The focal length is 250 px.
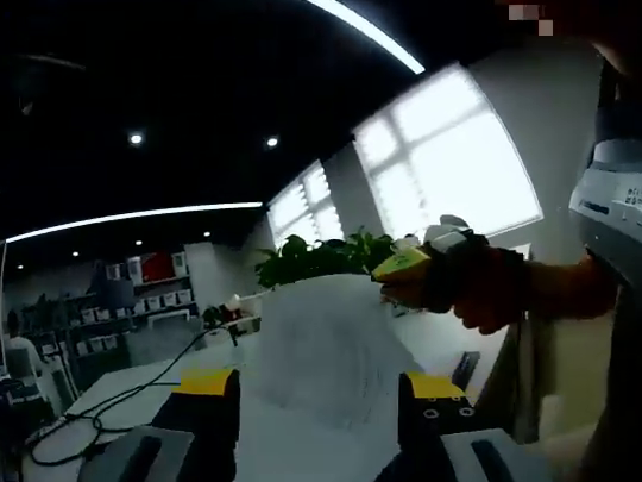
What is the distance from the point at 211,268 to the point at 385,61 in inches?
181.09

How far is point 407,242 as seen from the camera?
1.290 metres

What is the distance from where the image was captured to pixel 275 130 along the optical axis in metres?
2.860

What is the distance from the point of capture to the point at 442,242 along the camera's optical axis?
7.96 inches

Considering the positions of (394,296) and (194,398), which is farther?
(394,296)

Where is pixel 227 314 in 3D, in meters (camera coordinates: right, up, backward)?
(-1.331, -1.032, -3.294)

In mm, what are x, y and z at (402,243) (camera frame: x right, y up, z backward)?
(421, -9, -1255)

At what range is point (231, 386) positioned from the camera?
0.290 feet

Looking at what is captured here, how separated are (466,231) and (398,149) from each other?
9.109 feet

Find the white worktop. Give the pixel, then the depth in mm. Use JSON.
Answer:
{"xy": [290, 470], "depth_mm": 146}

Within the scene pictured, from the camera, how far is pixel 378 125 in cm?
283.1

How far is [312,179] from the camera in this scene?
3.752m

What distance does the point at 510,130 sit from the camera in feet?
5.561

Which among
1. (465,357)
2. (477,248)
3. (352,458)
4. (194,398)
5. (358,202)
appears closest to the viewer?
(194,398)

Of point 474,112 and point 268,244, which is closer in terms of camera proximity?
point 474,112

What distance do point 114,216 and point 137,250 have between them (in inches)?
66.57

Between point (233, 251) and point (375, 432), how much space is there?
520.9 centimetres

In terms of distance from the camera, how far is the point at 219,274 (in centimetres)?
474.2
